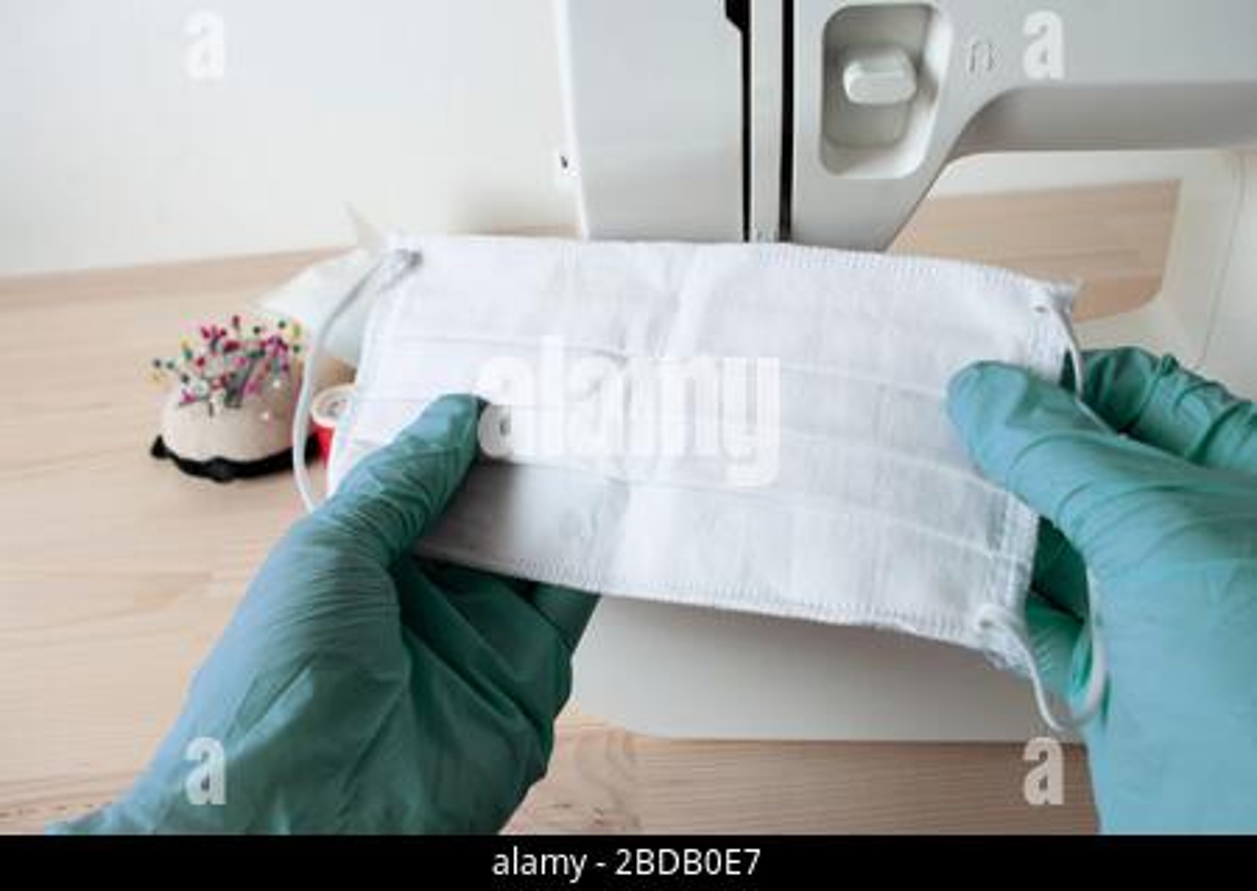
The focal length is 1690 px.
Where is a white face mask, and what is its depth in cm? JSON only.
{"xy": [719, 423], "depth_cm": 43.5}
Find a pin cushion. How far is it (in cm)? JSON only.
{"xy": [230, 400], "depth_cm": 59.1}
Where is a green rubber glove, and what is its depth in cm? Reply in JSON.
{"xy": [372, 671], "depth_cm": 38.2}
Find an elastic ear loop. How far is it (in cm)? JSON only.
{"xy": [1018, 624], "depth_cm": 41.6}
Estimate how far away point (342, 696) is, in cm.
37.2
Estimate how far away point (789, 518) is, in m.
0.426
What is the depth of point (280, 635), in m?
0.376
